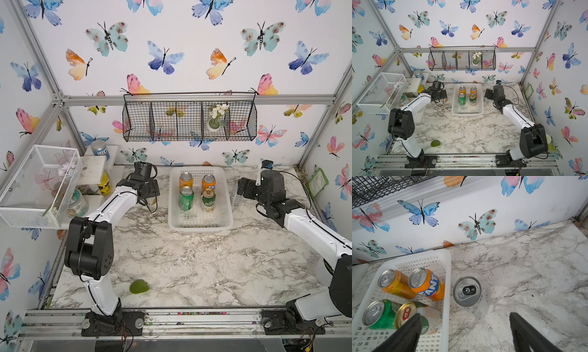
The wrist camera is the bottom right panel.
Input: How far away from the viewer does the slim silver can at 467,292 sit, in metres? Roughly is fine.
Output: approximately 0.18m
Input: How far is the point at 509,308 from me, looking through this camera, in metres? Roughly is fine.
Output: approximately 0.28m
Input: Which one is more distant from the lens: the point at 569,259 or the point at 394,291?
Output: the point at 569,259
Input: From this vantage point, how far off is the point at 480,181, in metres? Roughly is fine.
Output: approximately 0.29m
